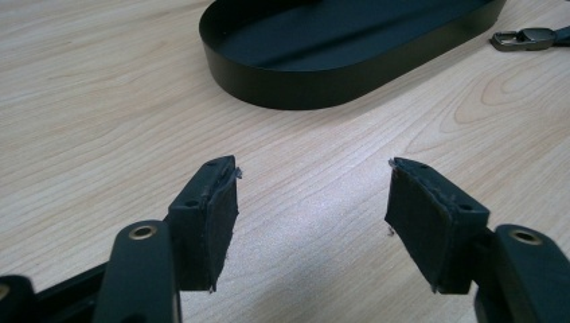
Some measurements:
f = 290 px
Range to the point at (382, 150)? Round it. Answer: ~0.17 m.
How far would I have to move to get from the point at (254, 117) to the point at (425, 284) in a straight line? Round it. Answer: ~0.13 m.
The point at (484, 100) is how far from the camera? Round it. Answer: ~0.20 m.
Which is farther from the spot the photo was taken from, the point at (495, 22) or the point at (254, 117)? Answer: The point at (495, 22).
